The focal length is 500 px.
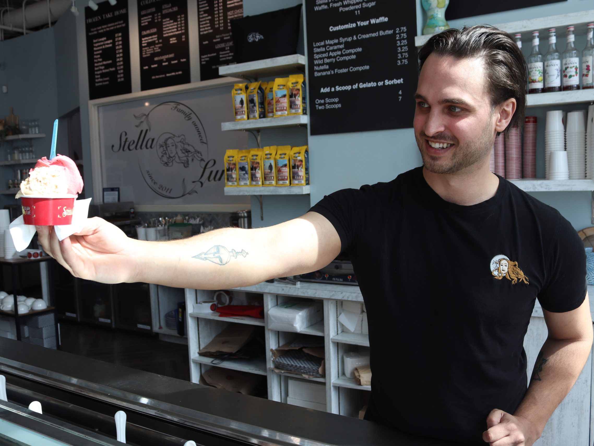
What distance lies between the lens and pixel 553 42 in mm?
2388

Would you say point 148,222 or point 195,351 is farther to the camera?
point 148,222

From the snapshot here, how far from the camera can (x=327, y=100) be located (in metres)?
3.02

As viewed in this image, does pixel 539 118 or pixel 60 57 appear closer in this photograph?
pixel 539 118

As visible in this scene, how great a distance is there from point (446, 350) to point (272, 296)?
6.01 feet

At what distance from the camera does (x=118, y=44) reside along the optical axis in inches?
211

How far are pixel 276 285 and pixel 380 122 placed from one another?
1.12 metres

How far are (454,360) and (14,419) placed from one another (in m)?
0.96

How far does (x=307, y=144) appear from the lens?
3291 mm

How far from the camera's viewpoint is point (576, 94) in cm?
236

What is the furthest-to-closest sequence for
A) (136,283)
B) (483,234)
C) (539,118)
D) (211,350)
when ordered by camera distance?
(136,283), (211,350), (539,118), (483,234)

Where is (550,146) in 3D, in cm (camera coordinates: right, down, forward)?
(127, -38, 250)

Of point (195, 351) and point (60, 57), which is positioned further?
point (60, 57)

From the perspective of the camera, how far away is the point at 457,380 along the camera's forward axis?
1145mm

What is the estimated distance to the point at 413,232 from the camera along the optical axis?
1222mm

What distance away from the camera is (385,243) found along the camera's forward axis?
1.23m

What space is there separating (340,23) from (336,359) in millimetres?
1932

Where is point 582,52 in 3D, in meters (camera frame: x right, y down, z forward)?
(1.41, -0.84, 2.48)

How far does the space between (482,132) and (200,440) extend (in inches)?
37.2

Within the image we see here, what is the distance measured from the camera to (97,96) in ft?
18.5

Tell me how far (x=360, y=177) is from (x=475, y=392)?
6.46 feet

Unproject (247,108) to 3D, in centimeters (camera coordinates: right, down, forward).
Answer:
(-32, -74, 318)

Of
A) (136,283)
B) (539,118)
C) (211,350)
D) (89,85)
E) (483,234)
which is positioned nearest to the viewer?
(483,234)
